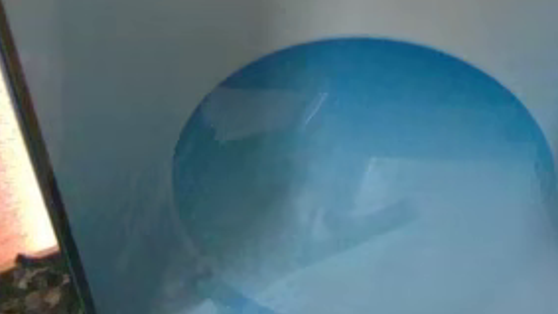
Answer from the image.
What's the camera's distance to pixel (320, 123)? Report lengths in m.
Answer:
around 0.072 m
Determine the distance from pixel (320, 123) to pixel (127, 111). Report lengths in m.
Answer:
around 0.021 m
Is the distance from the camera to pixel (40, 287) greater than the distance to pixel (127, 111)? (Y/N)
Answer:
Y
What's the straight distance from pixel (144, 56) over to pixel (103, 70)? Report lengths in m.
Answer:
around 0.005 m
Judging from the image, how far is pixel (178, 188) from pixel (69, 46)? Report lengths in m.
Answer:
around 0.021 m
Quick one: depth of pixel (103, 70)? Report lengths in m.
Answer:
around 0.071 m
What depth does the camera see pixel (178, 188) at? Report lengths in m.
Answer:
around 0.080 m
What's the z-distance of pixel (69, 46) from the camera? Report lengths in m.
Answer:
around 0.070 m
